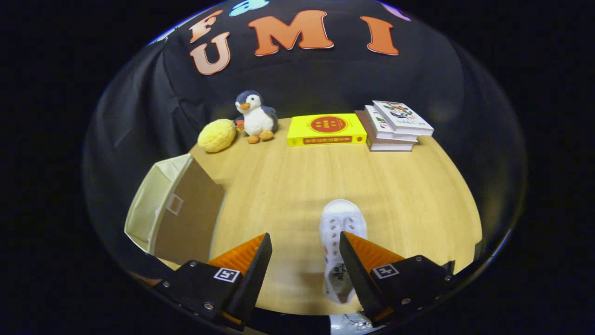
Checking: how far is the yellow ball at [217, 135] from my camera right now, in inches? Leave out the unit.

19.4

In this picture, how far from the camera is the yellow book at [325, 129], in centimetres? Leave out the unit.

48.3

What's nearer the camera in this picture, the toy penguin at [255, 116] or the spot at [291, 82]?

toy penguin at [255, 116]

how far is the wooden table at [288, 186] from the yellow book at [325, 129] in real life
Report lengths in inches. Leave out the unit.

10.0

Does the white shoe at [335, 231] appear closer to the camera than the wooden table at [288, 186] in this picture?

yes

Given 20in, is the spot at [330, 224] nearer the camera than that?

yes

